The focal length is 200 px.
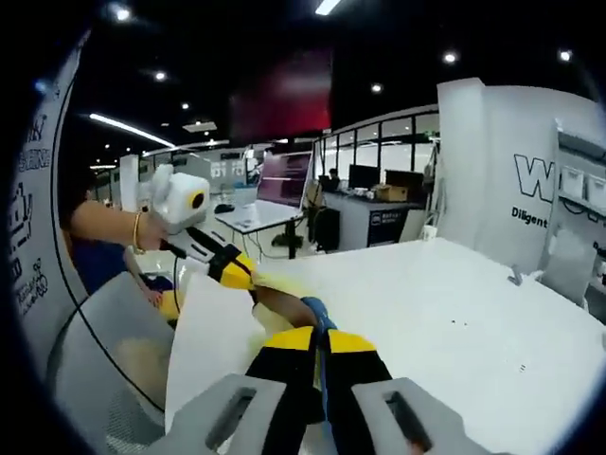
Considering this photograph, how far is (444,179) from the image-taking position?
6.915 feet

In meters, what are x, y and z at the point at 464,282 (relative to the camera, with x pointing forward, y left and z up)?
(0.519, -0.501, -0.149)

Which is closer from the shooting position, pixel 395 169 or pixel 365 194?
pixel 365 194

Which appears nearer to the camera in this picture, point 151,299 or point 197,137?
point 151,299

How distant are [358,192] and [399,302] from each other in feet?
7.51

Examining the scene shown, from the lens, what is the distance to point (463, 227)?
1.98 m

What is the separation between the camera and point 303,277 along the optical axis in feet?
1.90

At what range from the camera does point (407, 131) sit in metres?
3.29

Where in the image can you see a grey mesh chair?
(104,360)

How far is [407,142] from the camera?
132.20 inches

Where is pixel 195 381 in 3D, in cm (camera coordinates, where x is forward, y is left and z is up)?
(21.8, 19.3, -23.4)

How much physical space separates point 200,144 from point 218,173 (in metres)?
1.15

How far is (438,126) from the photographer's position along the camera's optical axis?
103.21 inches

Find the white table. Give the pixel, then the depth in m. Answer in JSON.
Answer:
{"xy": [436, 303], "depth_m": 0.432}

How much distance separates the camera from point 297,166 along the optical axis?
2.542 ft

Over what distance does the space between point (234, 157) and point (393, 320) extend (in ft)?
16.75

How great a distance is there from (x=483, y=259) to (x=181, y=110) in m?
5.03

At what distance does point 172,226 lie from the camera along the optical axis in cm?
20.0

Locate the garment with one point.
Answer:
[284,300]

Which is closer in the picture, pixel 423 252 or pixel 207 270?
pixel 207 270
